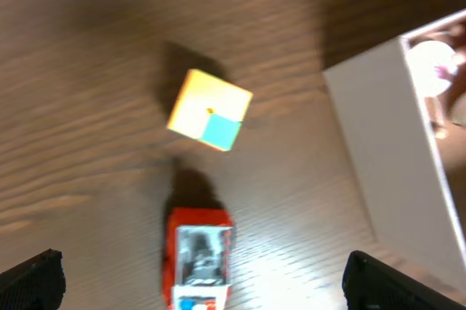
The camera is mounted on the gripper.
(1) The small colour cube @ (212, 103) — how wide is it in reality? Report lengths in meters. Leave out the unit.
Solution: 0.052
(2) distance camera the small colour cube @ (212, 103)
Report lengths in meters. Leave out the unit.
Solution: 0.224
